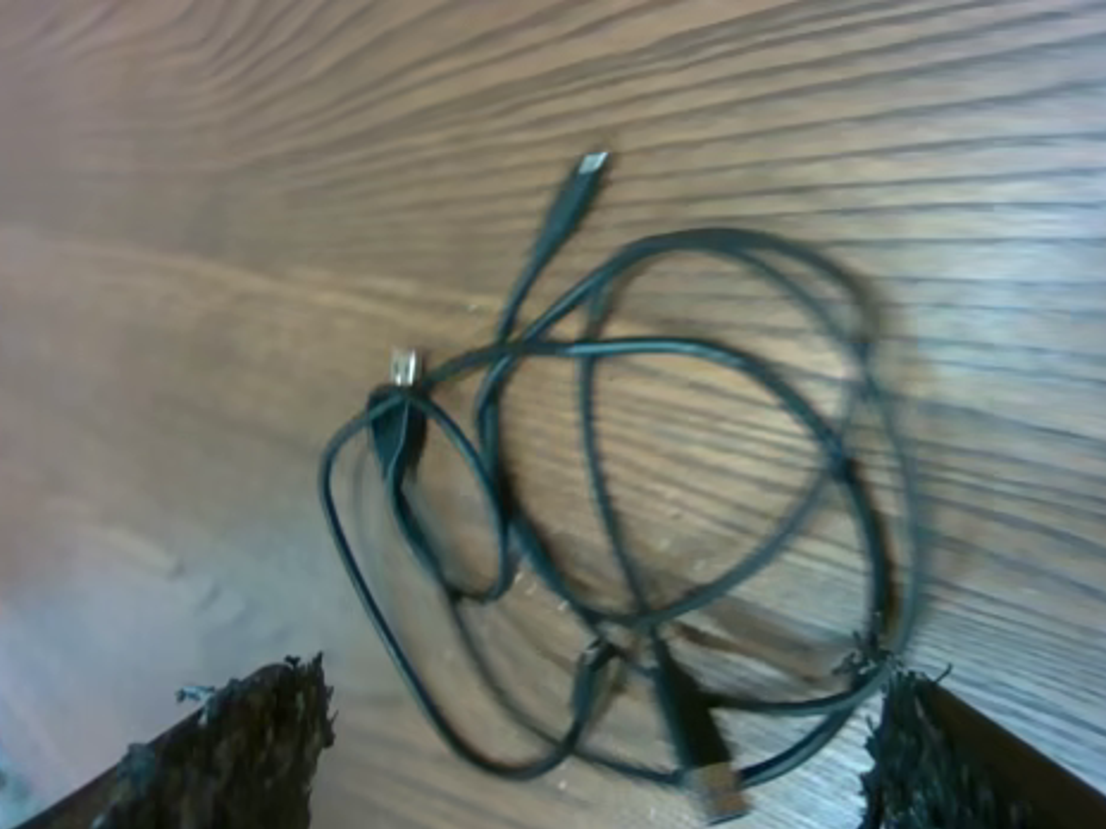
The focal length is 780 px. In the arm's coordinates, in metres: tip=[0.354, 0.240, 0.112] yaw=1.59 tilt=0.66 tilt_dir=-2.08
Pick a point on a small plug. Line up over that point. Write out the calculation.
Small plug: pixel (704, 761)
Going straight down, the gripper lands at: (873, 520)
Gap right in the picture: about -0.029 m
Gap up in the picture: about -0.057 m
Picture right, in the arm's axes = (cos(yaw), sin(yaw)) = (cos(1.59), sin(1.59)) = (-0.019, 1.000)
Picture up, in the arm's axes = (-sin(yaw), cos(yaw)) = (-1.000, -0.019)
Move = gap right * picture right + gap up * picture up = -0.029 * (-0.019, 1.000) + (-0.057) * (-1.000, -0.019) = (0.058, -0.028) m
New position = tip + move = (0.354, 0.240) + (0.058, -0.028) = (0.412, 0.212) m
Distance to move = sqrt(0.058^2 + (-0.028)^2) = 0.064 m
Lined up before the move (within 0.02 m)? 0.064 >= 0.02, so no
